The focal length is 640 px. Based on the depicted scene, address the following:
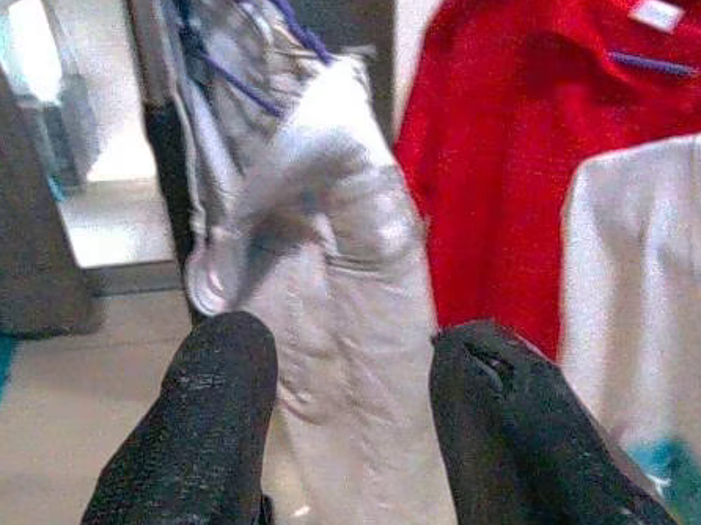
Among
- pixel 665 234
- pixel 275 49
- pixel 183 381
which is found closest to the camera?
pixel 183 381

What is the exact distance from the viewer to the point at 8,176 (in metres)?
1.13

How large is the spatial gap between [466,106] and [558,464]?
1.734ft

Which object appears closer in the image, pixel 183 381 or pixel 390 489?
pixel 183 381

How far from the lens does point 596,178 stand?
39.1cm

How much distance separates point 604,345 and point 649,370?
3.3 centimetres

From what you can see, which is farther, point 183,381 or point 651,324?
point 651,324

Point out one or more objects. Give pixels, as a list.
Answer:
- purple hanger (289, 19)

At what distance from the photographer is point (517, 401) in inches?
2.89

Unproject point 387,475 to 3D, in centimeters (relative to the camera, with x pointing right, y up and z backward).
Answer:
(2.9, -17.0, -50.4)

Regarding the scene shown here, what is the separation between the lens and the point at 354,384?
0.47m

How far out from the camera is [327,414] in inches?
20.69

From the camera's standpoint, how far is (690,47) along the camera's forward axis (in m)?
0.46

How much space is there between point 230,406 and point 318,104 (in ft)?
1.06

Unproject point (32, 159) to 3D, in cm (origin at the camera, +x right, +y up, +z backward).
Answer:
(-58.6, 19.0, -114.9)

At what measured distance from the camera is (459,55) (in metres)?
0.56

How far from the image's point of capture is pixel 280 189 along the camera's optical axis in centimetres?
40.8

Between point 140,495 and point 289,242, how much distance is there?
0.41 meters
